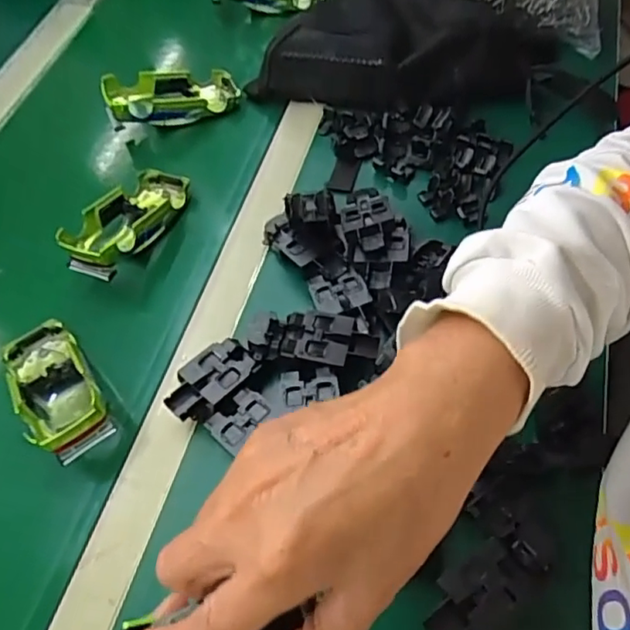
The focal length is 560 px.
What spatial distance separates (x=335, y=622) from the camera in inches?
7.82

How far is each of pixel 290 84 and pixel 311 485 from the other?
1.707ft

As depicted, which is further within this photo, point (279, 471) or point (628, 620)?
point (628, 620)

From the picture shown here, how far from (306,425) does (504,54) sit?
50.3cm

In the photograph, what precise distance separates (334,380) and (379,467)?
0.706 feet

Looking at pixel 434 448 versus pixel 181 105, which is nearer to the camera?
pixel 434 448

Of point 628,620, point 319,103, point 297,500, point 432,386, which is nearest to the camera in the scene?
point 297,500

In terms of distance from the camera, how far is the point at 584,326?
23.5cm

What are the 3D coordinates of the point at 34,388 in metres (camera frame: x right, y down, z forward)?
(-0.219, 0.061, 0.474)

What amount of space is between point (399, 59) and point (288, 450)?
0.469 metres

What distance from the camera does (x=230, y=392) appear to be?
0.416 meters

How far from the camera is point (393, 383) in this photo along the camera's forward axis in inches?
8.58

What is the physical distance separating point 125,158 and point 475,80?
1.287 ft

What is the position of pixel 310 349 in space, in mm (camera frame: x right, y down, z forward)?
(-1, 27, 415)

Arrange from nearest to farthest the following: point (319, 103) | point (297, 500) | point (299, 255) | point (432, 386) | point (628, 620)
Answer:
1. point (297, 500)
2. point (432, 386)
3. point (628, 620)
4. point (299, 255)
5. point (319, 103)

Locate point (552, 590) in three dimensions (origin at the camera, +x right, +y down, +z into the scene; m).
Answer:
(0.156, 0.182, 0.336)

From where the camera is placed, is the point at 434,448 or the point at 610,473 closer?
the point at 434,448

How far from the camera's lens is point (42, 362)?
1.612 feet

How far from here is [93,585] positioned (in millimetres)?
376

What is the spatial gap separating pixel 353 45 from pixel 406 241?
0.245 metres

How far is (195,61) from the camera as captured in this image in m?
1.158

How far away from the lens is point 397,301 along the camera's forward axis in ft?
1.347

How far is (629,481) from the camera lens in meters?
0.282
